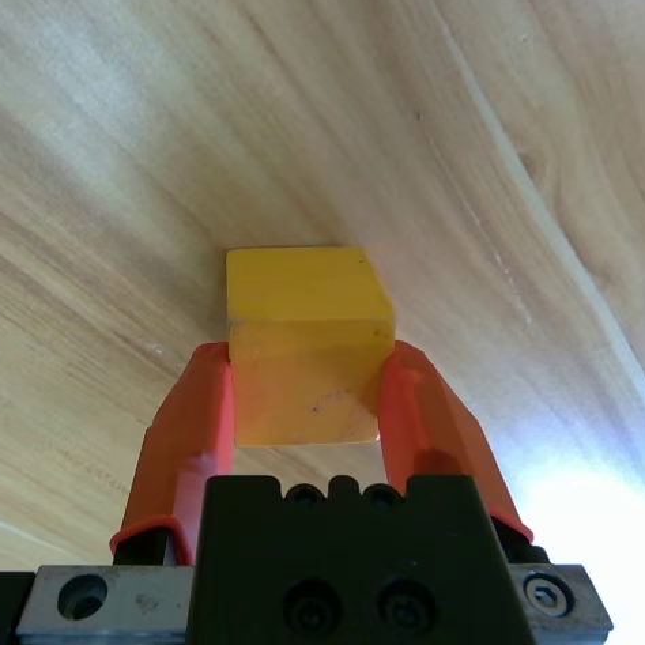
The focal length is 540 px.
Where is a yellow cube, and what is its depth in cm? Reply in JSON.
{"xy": [304, 351], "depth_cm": 12.7}
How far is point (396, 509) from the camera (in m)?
0.08
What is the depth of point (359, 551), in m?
0.07
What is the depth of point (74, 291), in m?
0.15
